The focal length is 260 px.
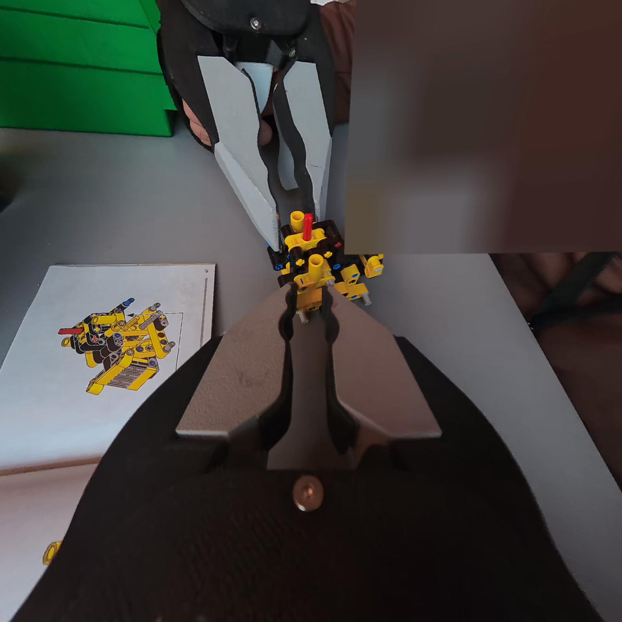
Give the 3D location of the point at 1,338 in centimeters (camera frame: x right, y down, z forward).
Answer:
(-17.5, 1.5, 14.7)

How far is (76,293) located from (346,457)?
19.2 cm

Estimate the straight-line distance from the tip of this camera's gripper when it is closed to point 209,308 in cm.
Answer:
7.0

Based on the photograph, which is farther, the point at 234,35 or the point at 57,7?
the point at 57,7

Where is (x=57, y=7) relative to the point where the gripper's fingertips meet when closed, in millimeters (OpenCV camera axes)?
(-154, -169, 6)

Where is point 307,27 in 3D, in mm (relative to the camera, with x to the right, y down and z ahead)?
(-2, -165, 152)

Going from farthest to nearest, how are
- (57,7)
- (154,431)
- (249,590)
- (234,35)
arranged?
(57,7), (234,35), (154,431), (249,590)

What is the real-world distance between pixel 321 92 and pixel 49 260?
205mm

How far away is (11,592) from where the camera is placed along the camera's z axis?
0.090 meters

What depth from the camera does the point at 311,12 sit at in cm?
15.2

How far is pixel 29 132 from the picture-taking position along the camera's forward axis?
0.217 m

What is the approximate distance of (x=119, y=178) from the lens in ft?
0.693

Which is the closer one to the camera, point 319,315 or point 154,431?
point 154,431

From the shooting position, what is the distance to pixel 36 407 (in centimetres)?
13.1

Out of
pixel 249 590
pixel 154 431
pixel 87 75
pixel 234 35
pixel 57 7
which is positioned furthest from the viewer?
pixel 87 75

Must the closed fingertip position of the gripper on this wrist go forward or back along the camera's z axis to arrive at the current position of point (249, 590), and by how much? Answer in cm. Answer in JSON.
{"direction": "back", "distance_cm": 11.3}

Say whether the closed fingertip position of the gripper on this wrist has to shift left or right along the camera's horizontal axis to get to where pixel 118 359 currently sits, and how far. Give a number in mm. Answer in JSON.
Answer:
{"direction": "left", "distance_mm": 108}

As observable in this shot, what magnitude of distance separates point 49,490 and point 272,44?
0.246 metres

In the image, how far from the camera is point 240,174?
14.5 centimetres

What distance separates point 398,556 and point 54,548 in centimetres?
13.1

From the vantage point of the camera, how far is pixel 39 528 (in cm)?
10.0

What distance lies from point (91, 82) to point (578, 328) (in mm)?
400

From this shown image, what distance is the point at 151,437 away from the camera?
6.3 cm

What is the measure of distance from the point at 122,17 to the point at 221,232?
14.1cm

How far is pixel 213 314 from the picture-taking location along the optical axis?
170 millimetres

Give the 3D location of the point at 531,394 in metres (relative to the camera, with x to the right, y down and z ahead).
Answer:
(0.155, 0.059, 0.184)
